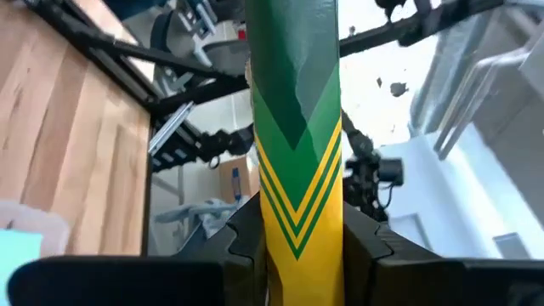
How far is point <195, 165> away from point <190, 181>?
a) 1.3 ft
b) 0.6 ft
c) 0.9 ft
c
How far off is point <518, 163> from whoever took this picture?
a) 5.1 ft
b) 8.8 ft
b
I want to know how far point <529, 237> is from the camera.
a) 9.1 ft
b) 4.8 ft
a
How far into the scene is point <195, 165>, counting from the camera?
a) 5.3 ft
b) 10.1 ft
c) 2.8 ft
b
